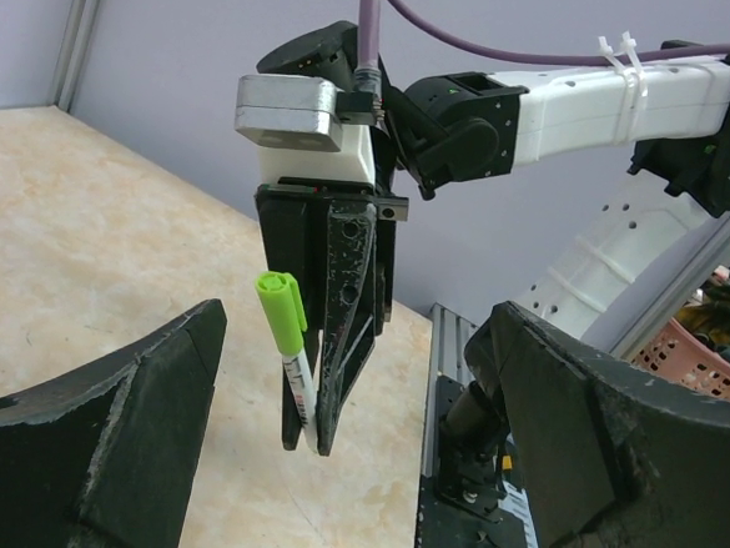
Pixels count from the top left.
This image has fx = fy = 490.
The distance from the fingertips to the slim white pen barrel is 2.9 inches.
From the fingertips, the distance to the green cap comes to 1.5 inches.
